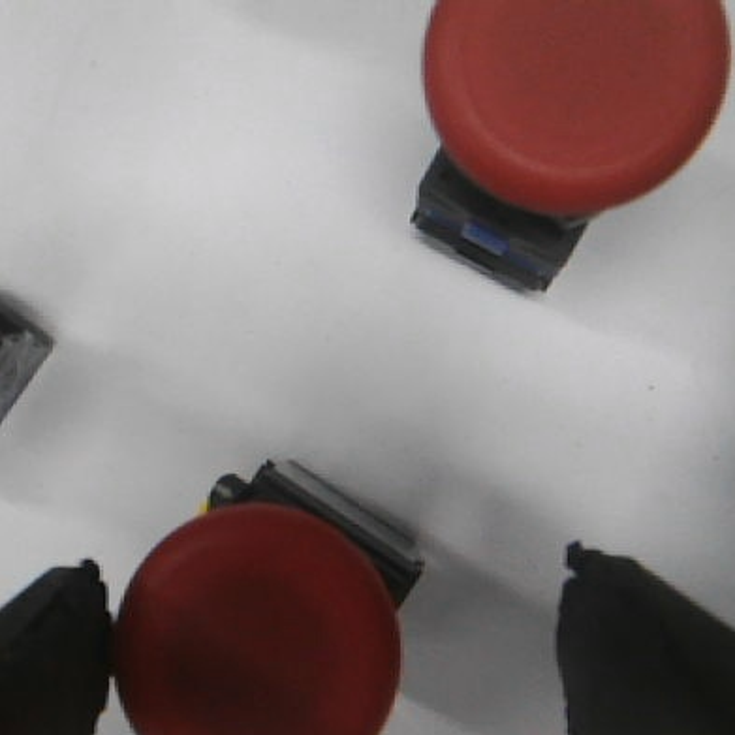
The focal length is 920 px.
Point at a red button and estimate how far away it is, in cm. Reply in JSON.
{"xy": [256, 625], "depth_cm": 12.1}
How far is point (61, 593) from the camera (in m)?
0.110
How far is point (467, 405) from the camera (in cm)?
19.2
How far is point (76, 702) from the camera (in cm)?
11.3
